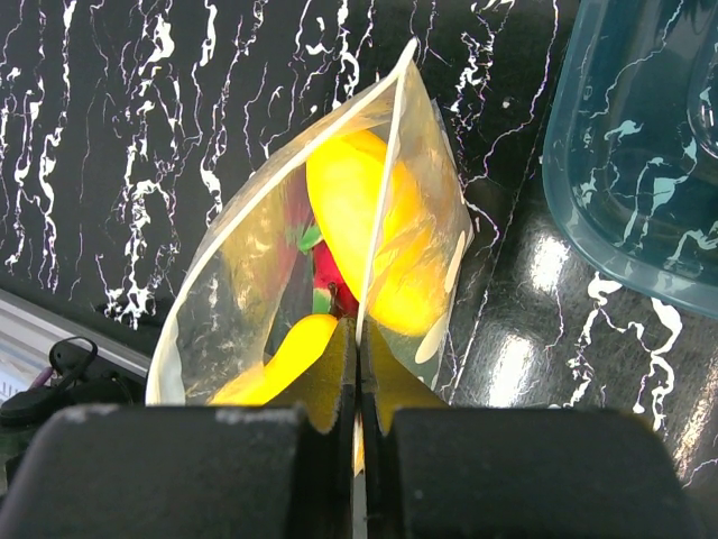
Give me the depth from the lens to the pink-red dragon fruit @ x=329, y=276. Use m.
0.273 metres

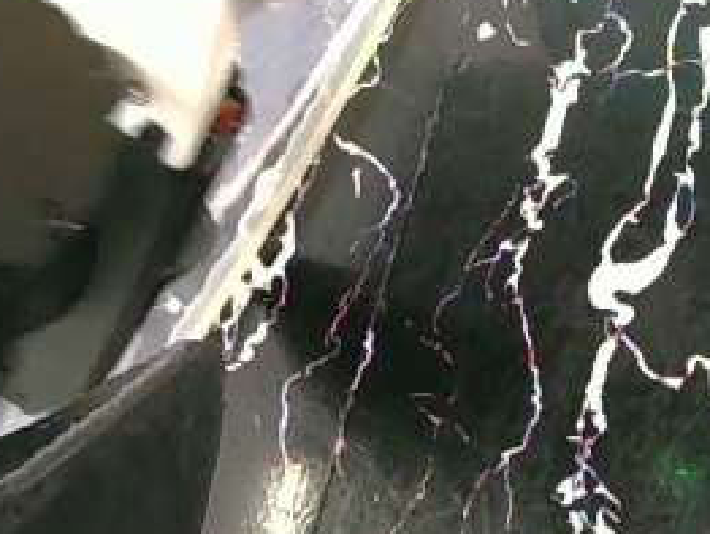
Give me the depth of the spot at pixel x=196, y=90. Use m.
0.201 metres

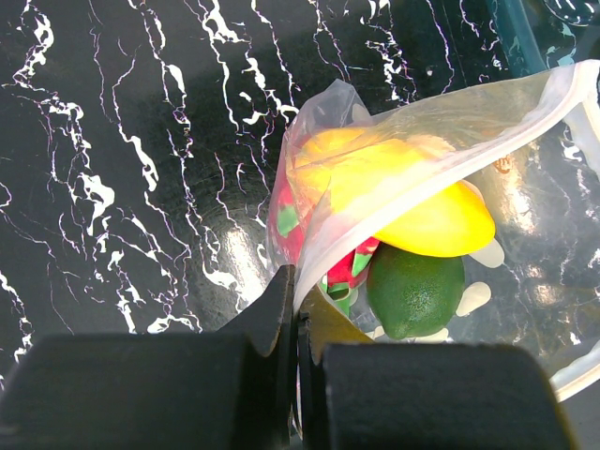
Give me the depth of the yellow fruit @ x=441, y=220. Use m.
0.207 metres

